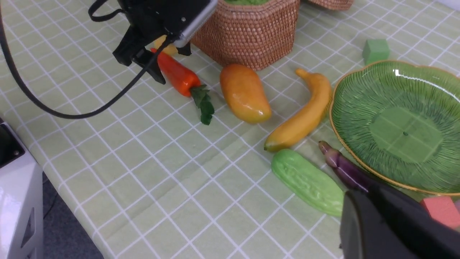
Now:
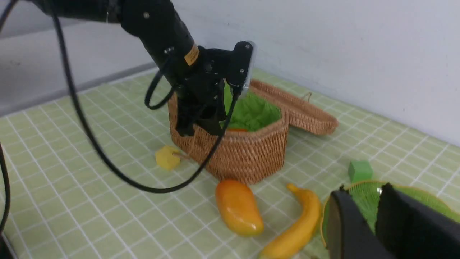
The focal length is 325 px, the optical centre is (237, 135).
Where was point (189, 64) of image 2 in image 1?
moved
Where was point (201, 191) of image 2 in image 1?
[205, 79]
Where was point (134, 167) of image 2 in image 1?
hidden
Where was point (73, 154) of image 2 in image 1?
[66, 42]
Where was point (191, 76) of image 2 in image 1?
moved
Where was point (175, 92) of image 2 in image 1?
moved
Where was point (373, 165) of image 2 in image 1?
[390, 45]
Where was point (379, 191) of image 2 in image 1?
[395, 72]
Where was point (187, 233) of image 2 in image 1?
[193, 122]
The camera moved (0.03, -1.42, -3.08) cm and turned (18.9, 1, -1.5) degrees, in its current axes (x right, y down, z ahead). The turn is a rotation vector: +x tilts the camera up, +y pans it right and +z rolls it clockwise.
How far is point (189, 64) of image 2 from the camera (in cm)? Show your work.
Match in image 1: it moved, so can't triangulate
Depth by eye ≈ 41.1 cm
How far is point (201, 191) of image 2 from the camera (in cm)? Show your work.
Match in image 1: (205, 79)
Lens distortion: small
Without the rotation = (205, 79) rotated by (-18.9, -1, 1.5) degrees = (199, 186)
Parallax in y = 186 − 191 = -5 px, too small to triangulate
Depth by eye ≈ 62.3 cm
